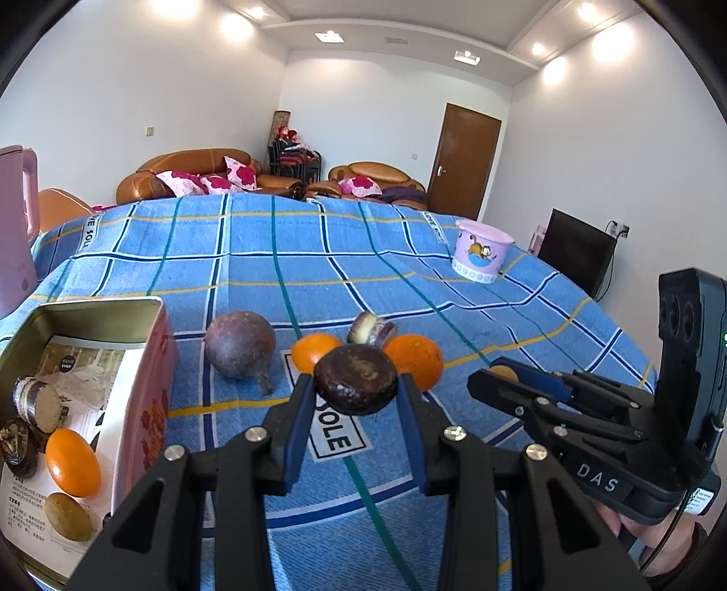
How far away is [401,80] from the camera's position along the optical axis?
10.079 feet

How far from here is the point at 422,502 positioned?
0.126 m

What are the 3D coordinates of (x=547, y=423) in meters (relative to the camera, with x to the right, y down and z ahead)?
(0.089, 0.052, 0.098)

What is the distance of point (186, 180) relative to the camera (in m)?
1.745

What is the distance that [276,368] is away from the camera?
7.70 inches

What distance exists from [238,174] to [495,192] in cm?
354.1

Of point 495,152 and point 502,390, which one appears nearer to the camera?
point 502,390

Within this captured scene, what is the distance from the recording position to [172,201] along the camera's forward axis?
34.0 cm

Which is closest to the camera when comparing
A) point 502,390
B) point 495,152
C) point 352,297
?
point 502,390

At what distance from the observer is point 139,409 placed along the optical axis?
0.326 feet

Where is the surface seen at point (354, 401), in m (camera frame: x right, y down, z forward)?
(0.000, 0.037, 0.110)

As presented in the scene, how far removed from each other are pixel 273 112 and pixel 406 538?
477.0cm

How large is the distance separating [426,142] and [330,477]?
441.9 cm

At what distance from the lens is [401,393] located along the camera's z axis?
10.8 cm

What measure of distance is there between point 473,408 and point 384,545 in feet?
0.412

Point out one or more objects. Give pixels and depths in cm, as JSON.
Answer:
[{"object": "dark brown fruit", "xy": [356, 384], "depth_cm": 11.2}, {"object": "blue checked cloth", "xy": [318, 268], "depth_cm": 35.1}]

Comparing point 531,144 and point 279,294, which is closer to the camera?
point 279,294

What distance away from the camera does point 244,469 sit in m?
0.061
